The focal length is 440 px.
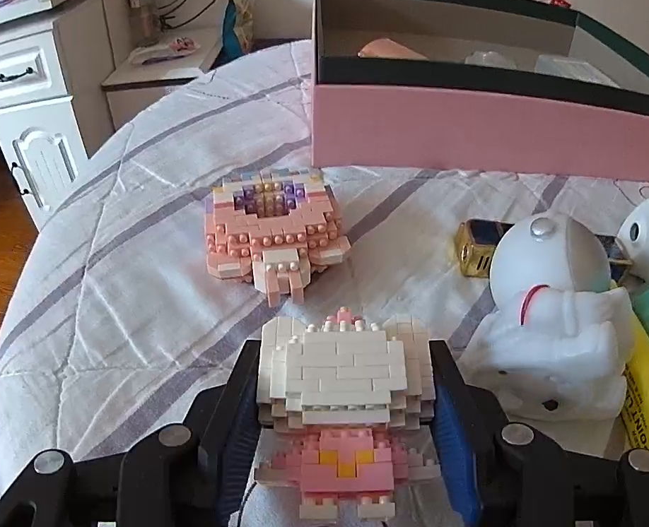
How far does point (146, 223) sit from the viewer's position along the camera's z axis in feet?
0.588

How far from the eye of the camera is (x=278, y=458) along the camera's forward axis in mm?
95

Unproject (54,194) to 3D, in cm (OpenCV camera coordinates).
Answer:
(-76.5, -18.4, 105.0)

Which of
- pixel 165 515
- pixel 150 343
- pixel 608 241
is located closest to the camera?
pixel 165 515

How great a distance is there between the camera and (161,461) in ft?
0.228

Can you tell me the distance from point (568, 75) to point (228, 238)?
257 mm

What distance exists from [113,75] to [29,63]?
27.7 centimetres

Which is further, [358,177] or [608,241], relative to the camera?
[358,177]

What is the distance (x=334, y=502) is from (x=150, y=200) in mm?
156

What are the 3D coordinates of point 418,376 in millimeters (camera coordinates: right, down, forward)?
(22, 27, 101)

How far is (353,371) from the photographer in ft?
0.326

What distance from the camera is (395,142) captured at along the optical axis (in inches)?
8.22

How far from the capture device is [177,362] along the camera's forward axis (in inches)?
5.29

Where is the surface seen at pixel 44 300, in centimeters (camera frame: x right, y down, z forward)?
(-11.3, 1.6, 14.9)

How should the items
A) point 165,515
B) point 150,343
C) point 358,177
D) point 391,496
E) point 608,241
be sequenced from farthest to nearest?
1. point 358,177
2. point 608,241
3. point 150,343
4. point 391,496
5. point 165,515

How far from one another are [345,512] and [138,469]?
2.38 inches

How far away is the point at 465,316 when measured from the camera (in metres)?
0.152

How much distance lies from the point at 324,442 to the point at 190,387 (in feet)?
0.177

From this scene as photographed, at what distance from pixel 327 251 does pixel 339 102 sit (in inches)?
3.22

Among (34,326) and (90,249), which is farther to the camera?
(90,249)

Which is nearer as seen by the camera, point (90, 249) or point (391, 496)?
point (391, 496)

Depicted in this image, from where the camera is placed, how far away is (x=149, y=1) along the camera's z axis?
107.4 centimetres

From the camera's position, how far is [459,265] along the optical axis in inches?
6.68
